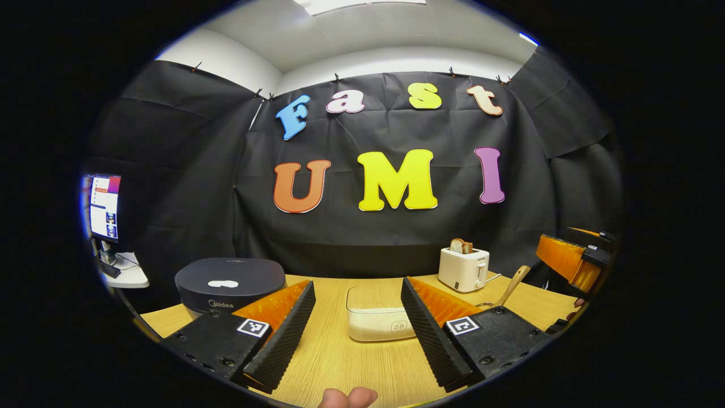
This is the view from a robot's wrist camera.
Measured from the camera, the white toaster @ 465,269 is 44.7 cm away.
Of the point at 456,290 and the point at 261,252, the more distant from the viewpoint is the point at 261,252.
In camera coordinates, the point at 214,141 has a depth of 72.5 cm.
From the viewpoint of this photo, the point at 425,104 is 73.8 cm away.
From where the picture was taken, the point at 270,196 is about 85.7 cm away.
